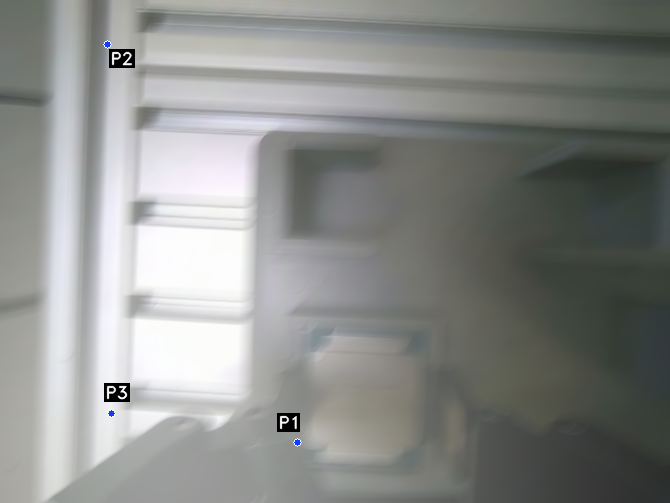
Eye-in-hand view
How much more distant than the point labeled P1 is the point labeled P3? Approx. 8.6cm.
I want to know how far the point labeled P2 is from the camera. Approx. 17.1cm.
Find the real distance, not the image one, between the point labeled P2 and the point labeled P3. Approx. 15.6cm.
